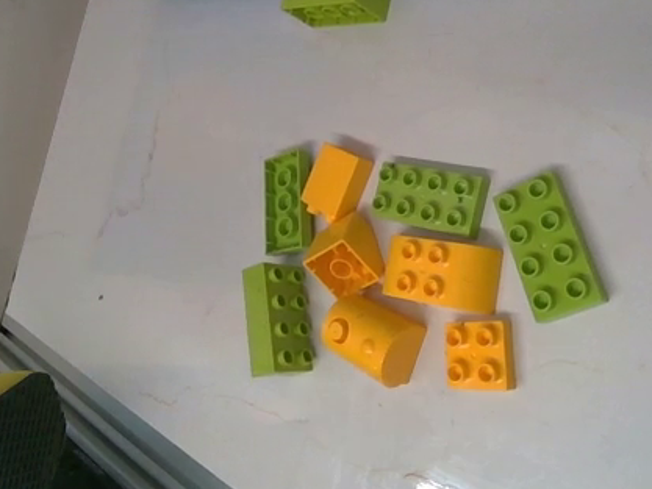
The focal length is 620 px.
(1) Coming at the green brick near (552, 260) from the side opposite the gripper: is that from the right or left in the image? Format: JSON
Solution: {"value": "right"}
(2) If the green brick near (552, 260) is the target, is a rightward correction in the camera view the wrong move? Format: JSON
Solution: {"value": "no"}
